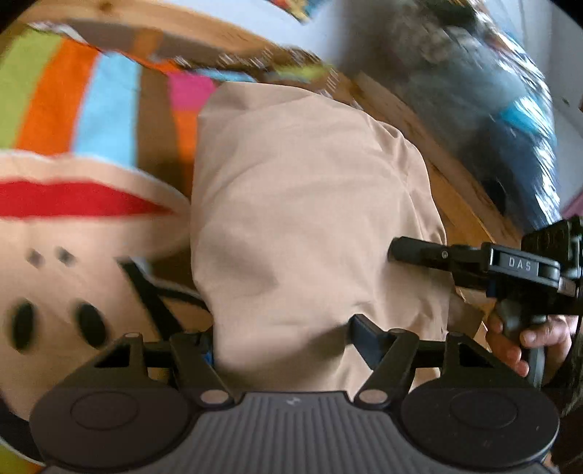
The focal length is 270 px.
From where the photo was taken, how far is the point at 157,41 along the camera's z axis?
1.091 feet

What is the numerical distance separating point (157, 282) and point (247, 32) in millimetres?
515

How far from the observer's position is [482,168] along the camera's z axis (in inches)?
17.44

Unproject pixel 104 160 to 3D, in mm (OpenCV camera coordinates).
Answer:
(-228, -110, 251)

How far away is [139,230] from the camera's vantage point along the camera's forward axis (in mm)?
250

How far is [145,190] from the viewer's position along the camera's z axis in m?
0.272

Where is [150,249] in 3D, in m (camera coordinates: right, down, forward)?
(-0.147, -0.003, 0.249)

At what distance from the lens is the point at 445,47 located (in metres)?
0.385

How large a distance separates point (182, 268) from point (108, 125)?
0.231 m

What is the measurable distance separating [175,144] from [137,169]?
0.074 metres

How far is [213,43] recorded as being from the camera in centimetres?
40.4

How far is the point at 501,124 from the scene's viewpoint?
0.380m

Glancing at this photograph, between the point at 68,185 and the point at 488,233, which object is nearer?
the point at 68,185

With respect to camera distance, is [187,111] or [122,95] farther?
[187,111]

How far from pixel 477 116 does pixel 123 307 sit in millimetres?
653

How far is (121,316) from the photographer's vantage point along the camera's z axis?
0.646ft

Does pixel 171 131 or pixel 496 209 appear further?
pixel 496 209
